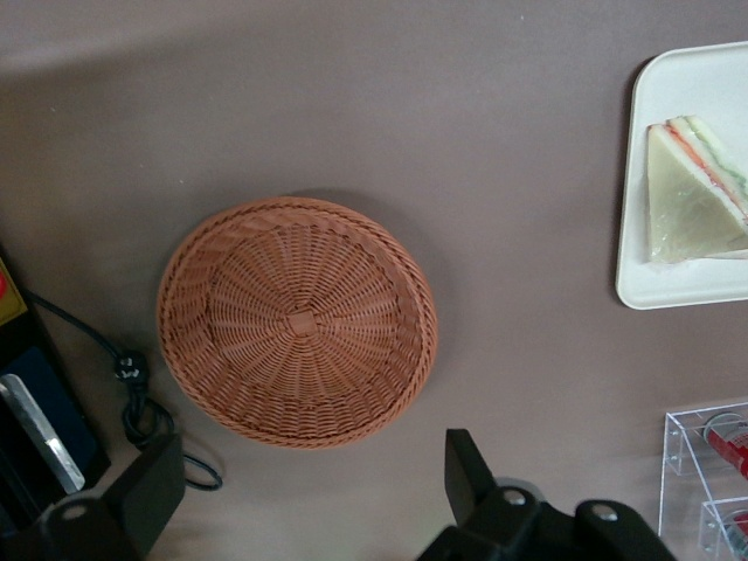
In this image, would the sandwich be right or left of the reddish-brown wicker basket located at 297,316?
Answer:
Right
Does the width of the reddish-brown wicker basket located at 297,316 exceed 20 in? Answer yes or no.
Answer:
No
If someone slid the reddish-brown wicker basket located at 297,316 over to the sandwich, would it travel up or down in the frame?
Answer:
Up
